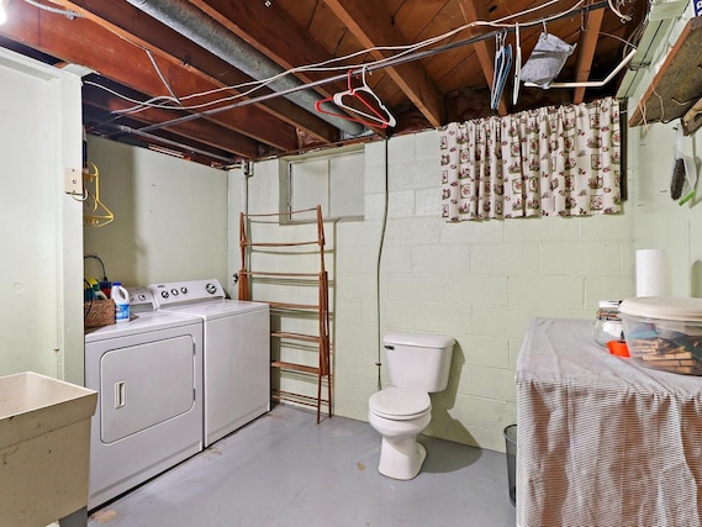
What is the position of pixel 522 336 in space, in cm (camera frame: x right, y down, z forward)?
(111, 47, 235)

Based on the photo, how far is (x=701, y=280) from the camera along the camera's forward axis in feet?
4.22

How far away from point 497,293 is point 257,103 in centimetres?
195

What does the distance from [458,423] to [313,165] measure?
2384mm

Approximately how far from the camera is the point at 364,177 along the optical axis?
2.87 m

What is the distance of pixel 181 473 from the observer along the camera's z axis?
214 cm

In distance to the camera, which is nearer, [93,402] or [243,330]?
[93,402]

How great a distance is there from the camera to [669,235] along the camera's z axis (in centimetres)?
161

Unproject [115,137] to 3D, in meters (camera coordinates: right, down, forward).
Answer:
(-1.72, -0.92, 2.50)

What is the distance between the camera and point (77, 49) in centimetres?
160

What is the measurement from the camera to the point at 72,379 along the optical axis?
67.8 inches

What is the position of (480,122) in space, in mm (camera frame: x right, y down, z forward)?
(857, -937, 2397)

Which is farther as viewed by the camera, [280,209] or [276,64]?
[280,209]

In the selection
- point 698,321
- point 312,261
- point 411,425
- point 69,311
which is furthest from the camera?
point 312,261

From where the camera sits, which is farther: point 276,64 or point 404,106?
point 404,106

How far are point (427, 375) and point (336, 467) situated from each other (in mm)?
825

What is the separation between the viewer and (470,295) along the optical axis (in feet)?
8.19

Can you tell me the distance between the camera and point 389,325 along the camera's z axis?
2.73 m

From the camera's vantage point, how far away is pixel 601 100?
2117mm

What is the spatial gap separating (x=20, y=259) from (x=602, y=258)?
315cm

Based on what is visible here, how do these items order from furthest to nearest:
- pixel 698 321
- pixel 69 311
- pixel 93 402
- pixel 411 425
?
1. pixel 411 425
2. pixel 69 311
3. pixel 93 402
4. pixel 698 321

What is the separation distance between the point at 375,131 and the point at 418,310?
1.37 metres

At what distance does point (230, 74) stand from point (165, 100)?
0.54m
